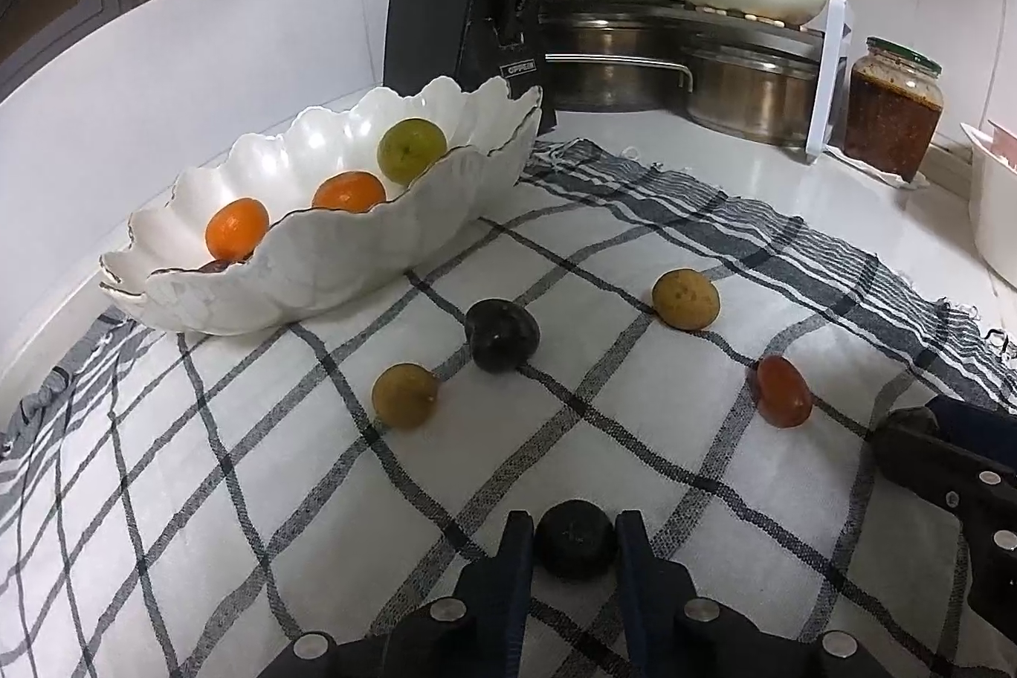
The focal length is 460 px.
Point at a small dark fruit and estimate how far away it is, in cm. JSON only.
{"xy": [575, 540], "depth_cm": 11.7}
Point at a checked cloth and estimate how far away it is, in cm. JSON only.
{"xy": [207, 498], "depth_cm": 13.4}
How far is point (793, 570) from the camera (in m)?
0.119
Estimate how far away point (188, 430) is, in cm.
15.5
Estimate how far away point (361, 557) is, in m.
0.124
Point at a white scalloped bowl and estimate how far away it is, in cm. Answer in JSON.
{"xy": [340, 260], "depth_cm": 15.3}
